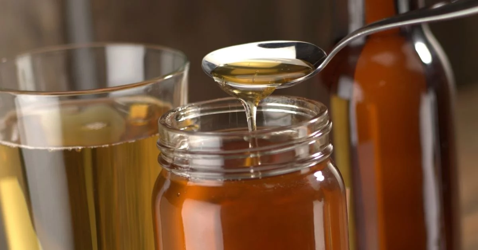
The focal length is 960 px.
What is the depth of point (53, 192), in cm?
38.4
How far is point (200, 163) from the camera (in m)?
0.349
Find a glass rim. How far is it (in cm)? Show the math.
Position in the image: (253, 133)
Edge pixels: (157, 121), (327, 114)
Size in pixels = sqrt((327 - 157)^2 + (121 - 114)^2) = 170 px
True size ≈ 6.4 cm
Depth = focal length * true size / size in pixels = 960 * 6.4 / 170 = 36.1 cm
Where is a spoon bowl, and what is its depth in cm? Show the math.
Position in the image: (267, 54)
Edge pixels: (202, 59), (326, 54)
Size in pixels = sqrt((326 - 202)^2 + (59 - 54)^2) = 124 px
True size ≈ 5.1 cm
Depth = focal length * true size / size in pixels = 960 * 5.1 / 124 = 39.5 cm
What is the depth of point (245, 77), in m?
0.382
